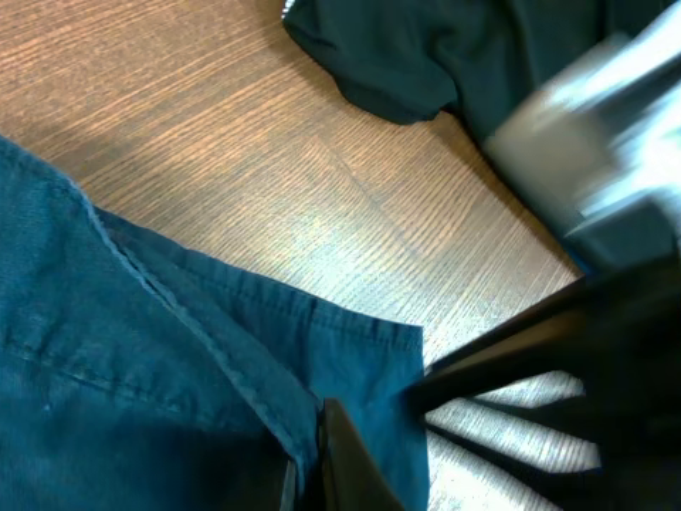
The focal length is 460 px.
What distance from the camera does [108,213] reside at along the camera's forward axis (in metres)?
0.20

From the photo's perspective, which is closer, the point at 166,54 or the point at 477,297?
the point at 166,54

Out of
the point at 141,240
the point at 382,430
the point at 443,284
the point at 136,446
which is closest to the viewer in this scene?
the point at 136,446

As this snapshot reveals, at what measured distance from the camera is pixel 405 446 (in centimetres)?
21.8

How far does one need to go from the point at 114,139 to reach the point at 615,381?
21.5cm

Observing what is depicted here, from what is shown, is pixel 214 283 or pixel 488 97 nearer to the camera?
pixel 214 283

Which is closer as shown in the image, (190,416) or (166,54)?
(190,416)

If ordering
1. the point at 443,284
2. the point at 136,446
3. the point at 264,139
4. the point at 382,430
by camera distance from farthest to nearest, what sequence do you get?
the point at 443,284, the point at 264,139, the point at 382,430, the point at 136,446

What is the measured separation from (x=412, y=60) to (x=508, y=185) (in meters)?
0.11

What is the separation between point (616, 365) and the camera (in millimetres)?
128

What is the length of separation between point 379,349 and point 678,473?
130mm

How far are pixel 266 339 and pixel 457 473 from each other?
12.3cm

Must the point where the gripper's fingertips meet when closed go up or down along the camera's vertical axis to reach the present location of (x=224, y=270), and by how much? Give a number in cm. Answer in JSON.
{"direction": "up", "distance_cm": 2.7}

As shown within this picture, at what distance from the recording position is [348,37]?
0.27 metres

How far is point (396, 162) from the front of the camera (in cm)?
28.9

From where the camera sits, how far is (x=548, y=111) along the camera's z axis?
12.0 centimetres

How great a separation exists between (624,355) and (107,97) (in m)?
0.23

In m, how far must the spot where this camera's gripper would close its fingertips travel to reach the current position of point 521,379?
0.07

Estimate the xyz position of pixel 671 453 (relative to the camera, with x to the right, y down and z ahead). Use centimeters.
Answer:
(8.2, 4.9, 11.8)

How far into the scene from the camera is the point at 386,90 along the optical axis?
0.27 meters

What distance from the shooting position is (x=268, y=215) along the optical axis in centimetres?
23.4

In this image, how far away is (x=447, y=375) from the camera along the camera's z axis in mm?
157

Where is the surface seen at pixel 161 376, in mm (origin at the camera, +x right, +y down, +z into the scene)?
(-73, 49, 181)

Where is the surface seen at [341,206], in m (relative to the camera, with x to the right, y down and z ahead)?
(0.000, -0.027, 0.258)

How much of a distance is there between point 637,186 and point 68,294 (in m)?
0.19

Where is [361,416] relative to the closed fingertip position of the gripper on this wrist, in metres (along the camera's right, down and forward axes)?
(0.016, 0.042, 0.122)

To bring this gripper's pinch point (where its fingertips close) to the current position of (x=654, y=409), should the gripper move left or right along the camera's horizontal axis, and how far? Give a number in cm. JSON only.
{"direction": "right", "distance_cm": 8.7}
